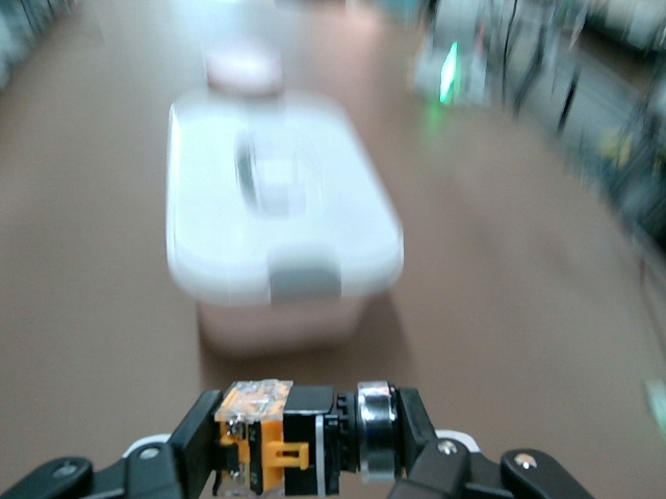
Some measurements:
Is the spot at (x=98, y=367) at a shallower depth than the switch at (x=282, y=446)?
No
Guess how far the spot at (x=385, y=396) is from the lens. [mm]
144
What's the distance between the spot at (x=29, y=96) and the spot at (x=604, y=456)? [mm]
1115
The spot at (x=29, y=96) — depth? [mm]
789
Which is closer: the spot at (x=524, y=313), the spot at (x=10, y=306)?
spot at (x=10, y=306)
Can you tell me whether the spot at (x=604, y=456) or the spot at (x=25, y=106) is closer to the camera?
spot at (x=604, y=456)
